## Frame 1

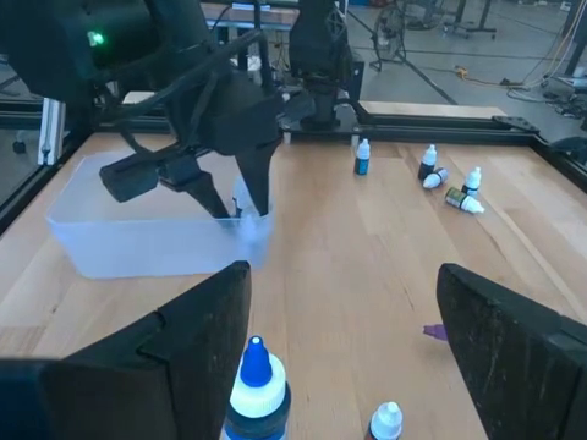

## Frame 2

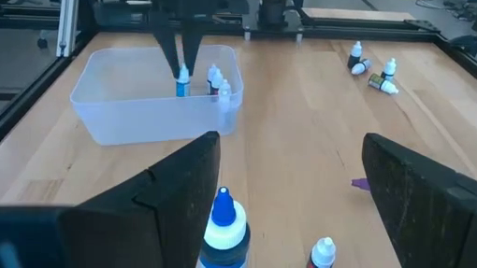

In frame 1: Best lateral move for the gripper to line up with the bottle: right.
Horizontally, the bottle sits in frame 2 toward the right.
